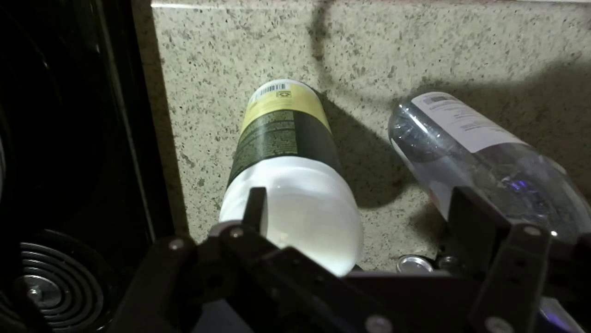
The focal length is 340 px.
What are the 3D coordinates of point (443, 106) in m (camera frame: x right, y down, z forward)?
(0.133, -0.056, 0.309)

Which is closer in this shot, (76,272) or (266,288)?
(266,288)

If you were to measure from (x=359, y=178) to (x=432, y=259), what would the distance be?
0.602ft

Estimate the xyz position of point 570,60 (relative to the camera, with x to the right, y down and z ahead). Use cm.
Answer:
(29.4, -11.5, 36.5)

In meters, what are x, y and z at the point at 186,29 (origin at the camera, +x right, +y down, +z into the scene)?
(-0.107, -0.133, 0.327)

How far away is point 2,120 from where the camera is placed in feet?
0.771

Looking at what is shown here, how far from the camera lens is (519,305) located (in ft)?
0.248

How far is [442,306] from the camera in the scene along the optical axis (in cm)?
8.5

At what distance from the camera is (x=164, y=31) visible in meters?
0.327

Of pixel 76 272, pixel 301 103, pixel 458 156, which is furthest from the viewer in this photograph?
pixel 76 272

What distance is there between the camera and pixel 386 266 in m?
0.494

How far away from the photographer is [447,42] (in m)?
0.348

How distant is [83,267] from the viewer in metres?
0.381

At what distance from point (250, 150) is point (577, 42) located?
37.4 cm

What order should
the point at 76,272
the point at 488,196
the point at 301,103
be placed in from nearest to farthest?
the point at 488,196, the point at 301,103, the point at 76,272

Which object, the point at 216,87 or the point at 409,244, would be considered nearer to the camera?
the point at 216,87

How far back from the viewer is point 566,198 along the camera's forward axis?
20.9cm

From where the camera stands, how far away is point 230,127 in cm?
37.7

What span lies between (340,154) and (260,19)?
0.172 meters

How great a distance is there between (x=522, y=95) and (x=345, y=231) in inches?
12.83

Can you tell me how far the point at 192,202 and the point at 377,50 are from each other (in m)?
0.279

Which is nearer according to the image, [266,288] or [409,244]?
[266,288]
